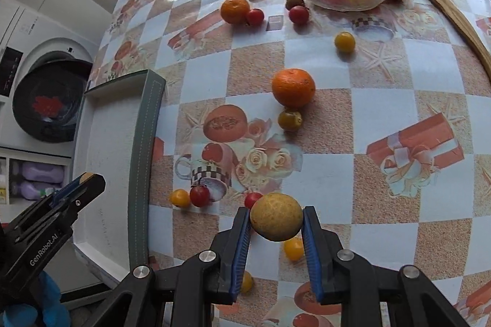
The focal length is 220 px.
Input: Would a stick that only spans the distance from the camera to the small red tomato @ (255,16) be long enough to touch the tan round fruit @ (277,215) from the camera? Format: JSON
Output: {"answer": "yes"}
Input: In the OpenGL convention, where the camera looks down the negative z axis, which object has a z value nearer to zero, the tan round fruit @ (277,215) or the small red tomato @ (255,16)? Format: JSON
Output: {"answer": "the tan round fruit"}
